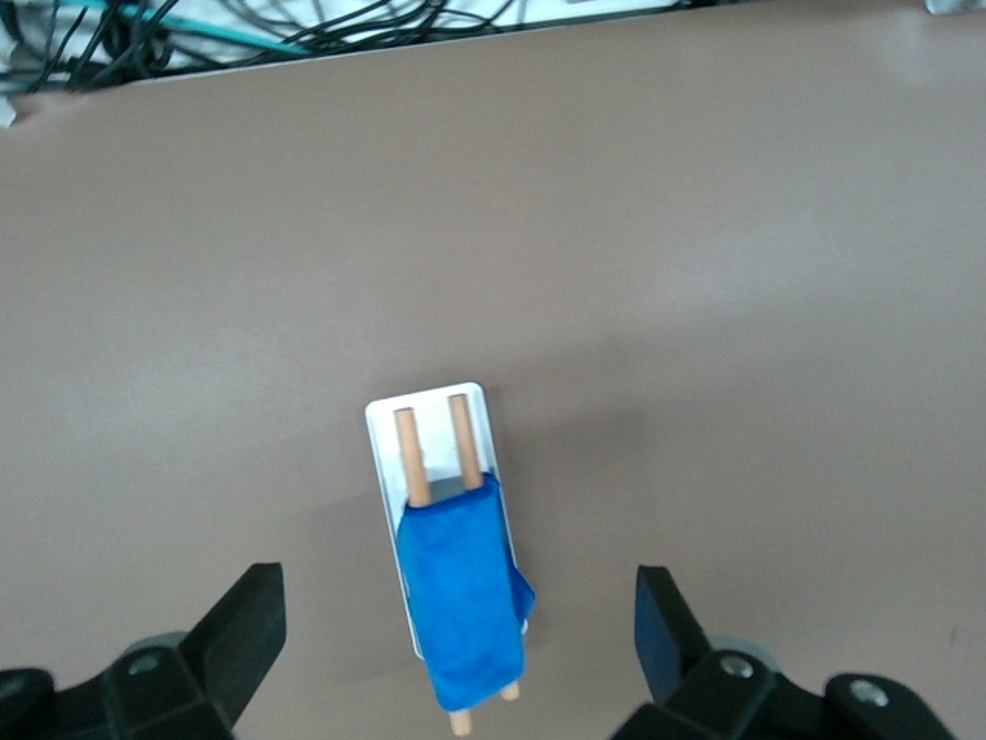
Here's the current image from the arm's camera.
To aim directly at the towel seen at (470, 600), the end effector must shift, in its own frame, down.
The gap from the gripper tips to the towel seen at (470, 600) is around 28.6 cm.
